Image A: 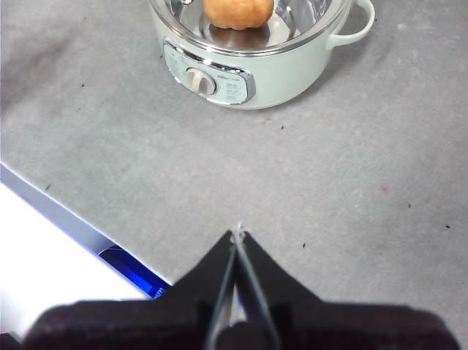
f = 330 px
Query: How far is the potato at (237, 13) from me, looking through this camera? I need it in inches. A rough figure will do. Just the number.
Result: 16
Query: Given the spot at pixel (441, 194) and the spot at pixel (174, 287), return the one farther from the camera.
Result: spot at pixel (441, 194)
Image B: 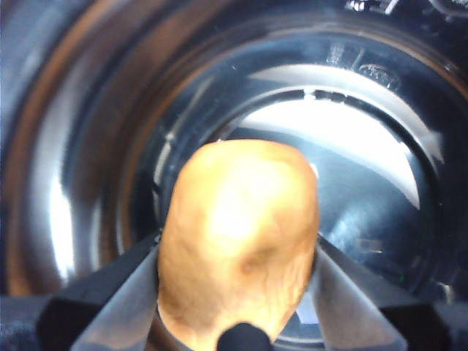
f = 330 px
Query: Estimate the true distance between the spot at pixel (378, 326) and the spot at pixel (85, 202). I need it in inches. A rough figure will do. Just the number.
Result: 5
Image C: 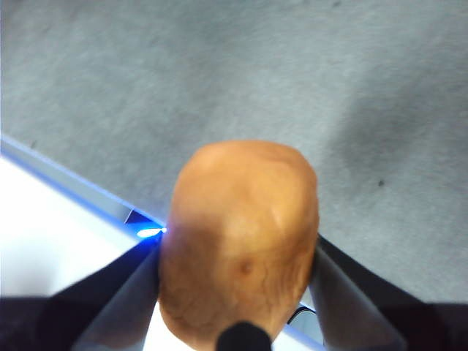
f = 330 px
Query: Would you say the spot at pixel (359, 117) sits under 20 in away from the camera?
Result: Yes.
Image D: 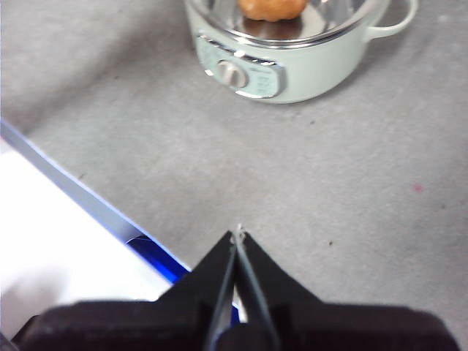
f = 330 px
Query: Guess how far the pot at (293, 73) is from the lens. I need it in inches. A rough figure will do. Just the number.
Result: 15
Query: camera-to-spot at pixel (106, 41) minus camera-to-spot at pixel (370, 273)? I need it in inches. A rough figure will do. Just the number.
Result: 5
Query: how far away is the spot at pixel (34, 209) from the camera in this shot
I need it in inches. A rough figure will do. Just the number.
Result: 18
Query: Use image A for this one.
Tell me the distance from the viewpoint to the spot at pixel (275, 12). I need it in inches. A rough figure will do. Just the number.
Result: 19
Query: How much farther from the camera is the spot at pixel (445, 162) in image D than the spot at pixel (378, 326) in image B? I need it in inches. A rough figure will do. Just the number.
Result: 14
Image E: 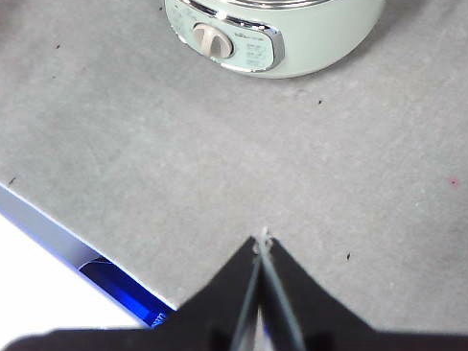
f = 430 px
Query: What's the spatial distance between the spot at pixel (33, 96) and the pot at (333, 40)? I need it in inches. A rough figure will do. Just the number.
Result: 13
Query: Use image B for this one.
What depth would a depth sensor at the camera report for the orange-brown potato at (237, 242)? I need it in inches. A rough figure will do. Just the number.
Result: 4
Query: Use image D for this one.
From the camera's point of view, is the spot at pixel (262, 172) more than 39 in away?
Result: No.
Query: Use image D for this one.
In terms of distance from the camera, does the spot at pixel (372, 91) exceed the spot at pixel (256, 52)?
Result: Yes.
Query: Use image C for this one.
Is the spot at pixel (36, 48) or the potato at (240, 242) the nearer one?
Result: potato at (240, 242)
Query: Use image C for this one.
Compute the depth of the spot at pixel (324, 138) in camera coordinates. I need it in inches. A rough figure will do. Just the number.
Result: 12
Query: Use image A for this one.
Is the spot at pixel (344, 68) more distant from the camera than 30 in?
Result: No.
